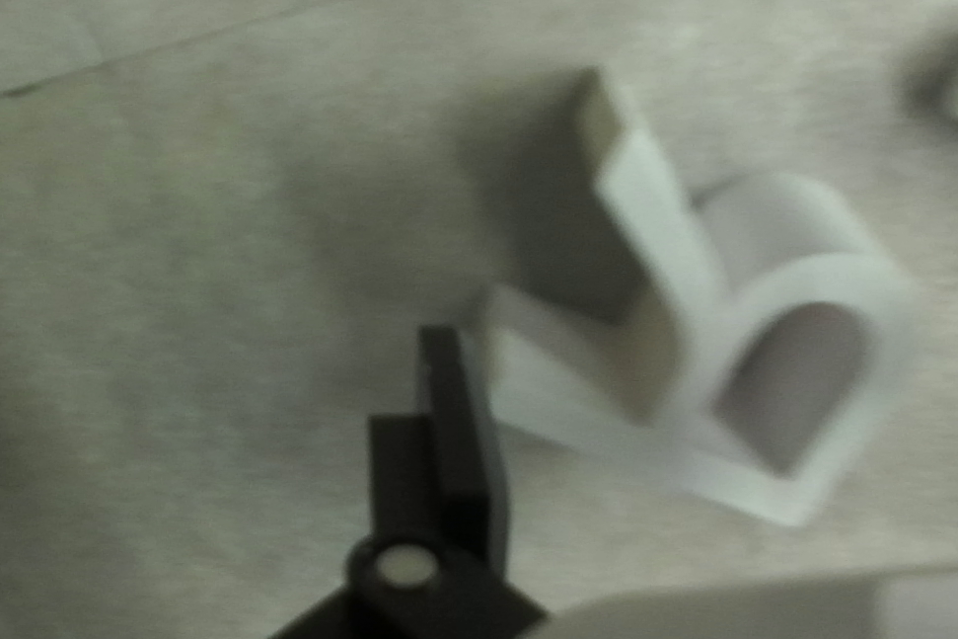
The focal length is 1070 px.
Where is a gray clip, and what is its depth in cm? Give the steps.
Location: (804, 230)
Edge pixels: (631, 469), (772, 172)
Size in the image = √((772 - 631)² + (469 - 172)²) = 329 px
Physical size ≈ 6.1 cm
Depth = focal length · physical size / size in the image = 1070 · 6.1 / 329 = 19.8 cm
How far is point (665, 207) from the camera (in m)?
0.176
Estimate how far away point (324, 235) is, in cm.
20.9
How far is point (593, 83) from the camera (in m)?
0.192
